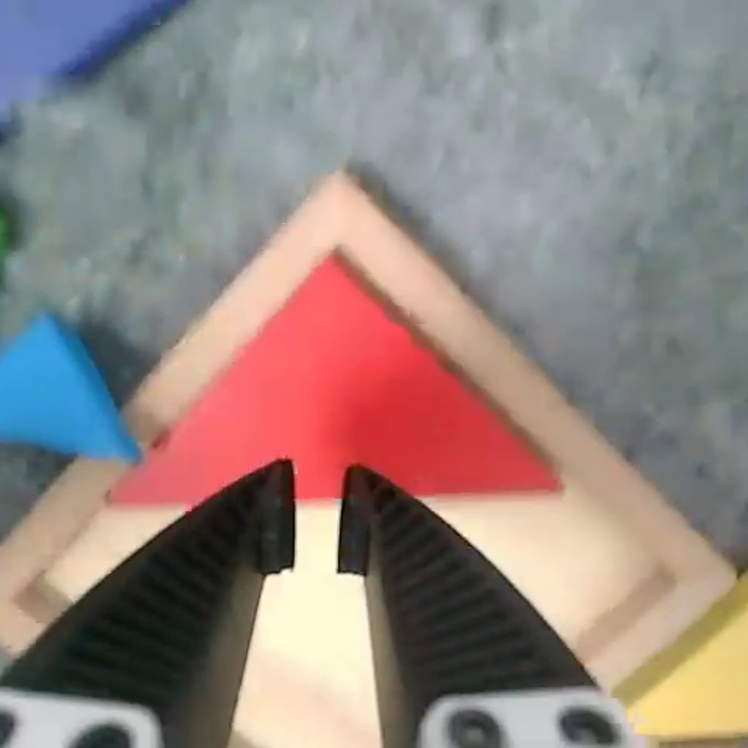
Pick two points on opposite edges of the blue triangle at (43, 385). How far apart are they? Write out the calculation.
Physical span: about 2.5 cm
Opposite edges: (32, 445), (56, 318)
Span in the image = sqrt((56 - 32)^2 + (445 - 318)^2) = 129 px
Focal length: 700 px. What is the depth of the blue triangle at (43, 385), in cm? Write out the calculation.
Distance = focal length * physical span / span in the image = 700 * 2.5 / 129 = 13.6 cm
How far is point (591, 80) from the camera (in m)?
0.135
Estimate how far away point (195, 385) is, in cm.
13.9
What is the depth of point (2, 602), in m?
0.150
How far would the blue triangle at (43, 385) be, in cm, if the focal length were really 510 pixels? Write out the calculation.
Distance = focal length * physical span / span in the image = 510 * 2.5 / 129 = 9.9 cm
